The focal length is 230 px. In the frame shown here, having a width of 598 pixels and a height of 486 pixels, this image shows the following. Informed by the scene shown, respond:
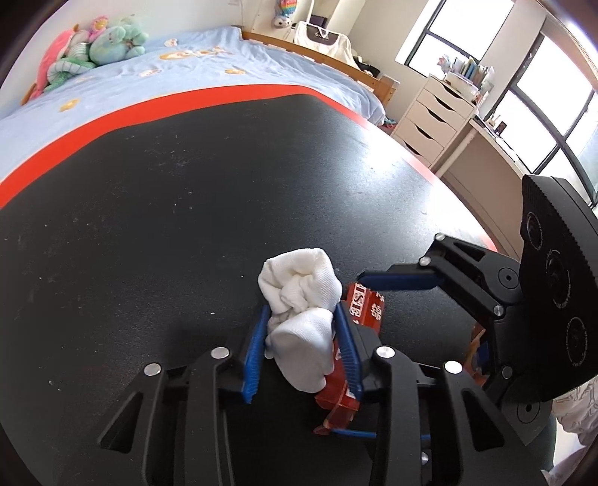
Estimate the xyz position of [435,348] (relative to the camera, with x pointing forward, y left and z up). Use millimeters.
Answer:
(154, -110, -78)

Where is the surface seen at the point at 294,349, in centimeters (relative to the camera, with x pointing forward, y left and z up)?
(9.5, 0.3, -4.2)

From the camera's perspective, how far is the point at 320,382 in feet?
0.34

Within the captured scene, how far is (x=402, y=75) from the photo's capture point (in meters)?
1.41

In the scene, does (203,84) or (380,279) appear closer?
(380,279)

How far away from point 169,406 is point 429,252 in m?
0.17

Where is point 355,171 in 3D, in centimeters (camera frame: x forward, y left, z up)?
(24.7, -6.2, 9.3)

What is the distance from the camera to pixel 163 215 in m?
0.14

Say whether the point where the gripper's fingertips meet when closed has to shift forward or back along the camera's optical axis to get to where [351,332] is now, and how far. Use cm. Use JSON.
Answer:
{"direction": "back", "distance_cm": 4.1}

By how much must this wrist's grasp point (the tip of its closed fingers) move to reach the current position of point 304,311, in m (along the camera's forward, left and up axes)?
(-0.030, -0.001, 0.008)

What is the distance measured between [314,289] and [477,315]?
9.8 cm

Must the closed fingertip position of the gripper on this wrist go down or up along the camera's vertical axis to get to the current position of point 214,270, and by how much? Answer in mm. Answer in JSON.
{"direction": "up", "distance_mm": 24}

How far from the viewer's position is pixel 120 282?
0.354 ft

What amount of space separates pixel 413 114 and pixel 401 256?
140.7 cm

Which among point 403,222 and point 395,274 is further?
point 403,222

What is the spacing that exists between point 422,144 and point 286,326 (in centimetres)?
153.1

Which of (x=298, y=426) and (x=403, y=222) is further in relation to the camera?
(x=403, y=222)

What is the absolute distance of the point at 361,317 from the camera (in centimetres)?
13.1

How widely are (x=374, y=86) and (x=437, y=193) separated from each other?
0.69 m

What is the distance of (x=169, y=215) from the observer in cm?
14.4

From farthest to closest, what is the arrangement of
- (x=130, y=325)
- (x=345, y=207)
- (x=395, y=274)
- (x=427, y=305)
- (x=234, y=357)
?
(x=345, y=207)
(x=427, y=305)
(x=395, y=274)
(x=130, y=325)
(x=234, y=357)

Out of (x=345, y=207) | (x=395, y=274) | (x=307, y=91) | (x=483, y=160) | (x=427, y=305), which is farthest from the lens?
(x=483, y=160)

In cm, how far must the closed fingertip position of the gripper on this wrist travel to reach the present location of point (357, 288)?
4.0

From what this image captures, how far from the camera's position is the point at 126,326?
98 mm

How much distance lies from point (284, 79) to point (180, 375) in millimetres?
798

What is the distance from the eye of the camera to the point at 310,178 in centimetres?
21.3

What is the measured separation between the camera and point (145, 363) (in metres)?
0.09
